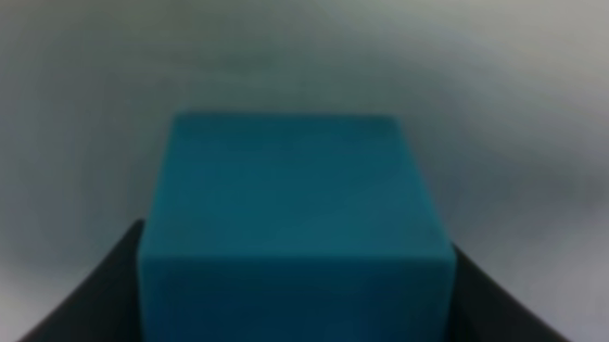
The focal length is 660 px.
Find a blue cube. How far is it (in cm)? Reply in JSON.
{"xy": [295, 224], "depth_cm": 9.3}
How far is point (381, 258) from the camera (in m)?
0.089
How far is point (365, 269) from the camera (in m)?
0.090
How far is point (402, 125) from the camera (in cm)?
11.7
